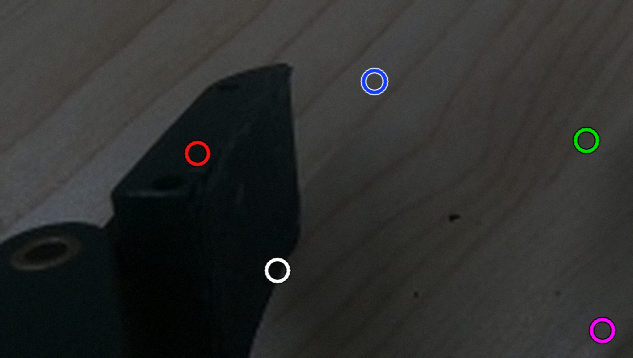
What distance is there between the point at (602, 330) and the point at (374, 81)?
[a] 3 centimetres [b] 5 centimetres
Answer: b
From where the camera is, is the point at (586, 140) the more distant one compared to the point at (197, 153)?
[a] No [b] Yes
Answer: b
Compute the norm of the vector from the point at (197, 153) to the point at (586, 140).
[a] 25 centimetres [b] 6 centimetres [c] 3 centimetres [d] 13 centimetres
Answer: b
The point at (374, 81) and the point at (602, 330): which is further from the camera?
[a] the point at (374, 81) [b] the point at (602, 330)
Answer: a
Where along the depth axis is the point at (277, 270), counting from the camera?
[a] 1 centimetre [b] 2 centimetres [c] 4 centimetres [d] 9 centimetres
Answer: d
